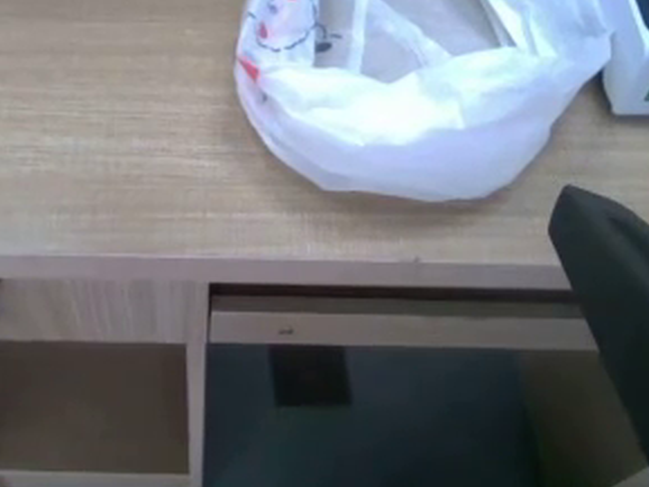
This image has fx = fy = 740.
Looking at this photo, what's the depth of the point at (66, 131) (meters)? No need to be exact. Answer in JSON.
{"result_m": 0.46}
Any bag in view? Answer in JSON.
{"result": true}
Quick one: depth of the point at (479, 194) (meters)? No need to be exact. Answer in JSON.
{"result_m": 0.46}
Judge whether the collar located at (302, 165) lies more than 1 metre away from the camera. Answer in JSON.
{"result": null}
